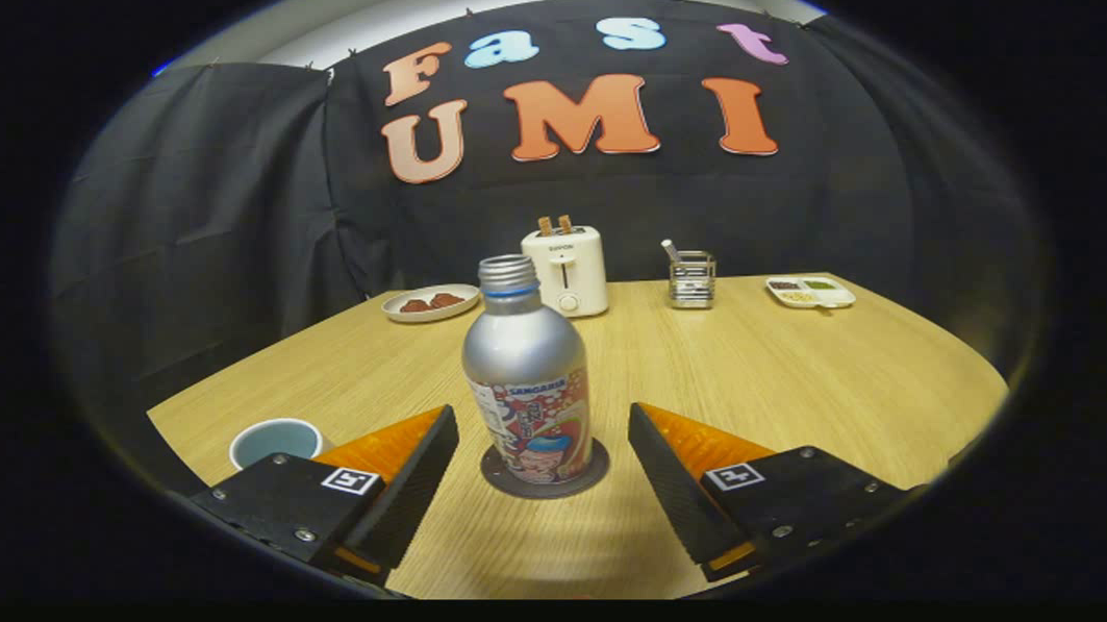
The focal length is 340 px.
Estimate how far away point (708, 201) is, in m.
0.72
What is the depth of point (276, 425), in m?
0.16
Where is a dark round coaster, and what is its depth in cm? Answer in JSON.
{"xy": [539, 490], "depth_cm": 20.6}
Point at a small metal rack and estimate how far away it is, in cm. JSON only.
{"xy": [692, 280], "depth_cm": 53.9}
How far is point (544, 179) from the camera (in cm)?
84.0
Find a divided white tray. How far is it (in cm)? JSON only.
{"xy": [810, 292], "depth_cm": 46.0}
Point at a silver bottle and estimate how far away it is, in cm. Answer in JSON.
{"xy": [526, 375], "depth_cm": 17.1}
